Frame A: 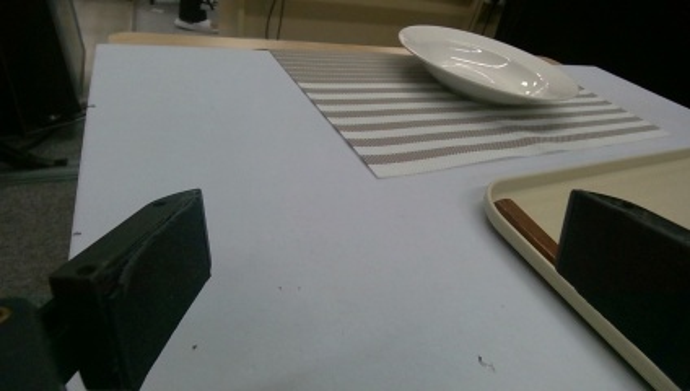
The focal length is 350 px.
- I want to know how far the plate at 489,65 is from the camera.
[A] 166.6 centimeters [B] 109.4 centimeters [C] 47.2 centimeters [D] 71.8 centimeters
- C
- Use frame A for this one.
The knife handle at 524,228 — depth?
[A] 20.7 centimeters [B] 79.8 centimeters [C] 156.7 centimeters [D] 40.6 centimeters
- A
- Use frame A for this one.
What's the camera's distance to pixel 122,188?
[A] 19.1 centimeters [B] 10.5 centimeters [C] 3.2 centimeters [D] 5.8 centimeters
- A
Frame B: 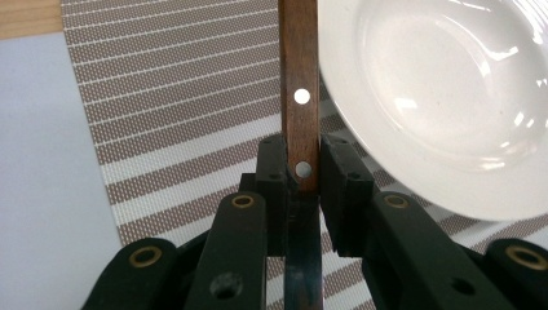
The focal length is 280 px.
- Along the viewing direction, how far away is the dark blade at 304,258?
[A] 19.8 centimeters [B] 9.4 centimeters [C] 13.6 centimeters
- B
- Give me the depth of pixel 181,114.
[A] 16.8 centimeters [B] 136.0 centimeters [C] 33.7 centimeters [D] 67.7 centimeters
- A
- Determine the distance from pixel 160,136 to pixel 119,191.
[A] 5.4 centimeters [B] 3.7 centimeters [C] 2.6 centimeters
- B
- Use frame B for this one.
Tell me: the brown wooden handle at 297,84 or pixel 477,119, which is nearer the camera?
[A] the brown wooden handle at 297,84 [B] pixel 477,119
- A
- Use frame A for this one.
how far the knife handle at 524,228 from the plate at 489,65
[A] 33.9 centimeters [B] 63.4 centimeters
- A
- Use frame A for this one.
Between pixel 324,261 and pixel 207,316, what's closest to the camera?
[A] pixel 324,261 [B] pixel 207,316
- B
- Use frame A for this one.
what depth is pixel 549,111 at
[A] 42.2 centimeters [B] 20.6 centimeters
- A
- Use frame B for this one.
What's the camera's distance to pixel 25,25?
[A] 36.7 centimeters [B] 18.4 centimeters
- B
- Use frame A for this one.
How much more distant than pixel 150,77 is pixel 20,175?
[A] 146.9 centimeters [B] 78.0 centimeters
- B
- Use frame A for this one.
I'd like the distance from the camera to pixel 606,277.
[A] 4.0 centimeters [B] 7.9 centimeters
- B
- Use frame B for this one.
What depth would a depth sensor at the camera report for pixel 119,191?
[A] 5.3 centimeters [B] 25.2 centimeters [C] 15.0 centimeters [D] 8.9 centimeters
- C
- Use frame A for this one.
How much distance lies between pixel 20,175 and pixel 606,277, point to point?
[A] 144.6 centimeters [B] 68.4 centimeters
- A
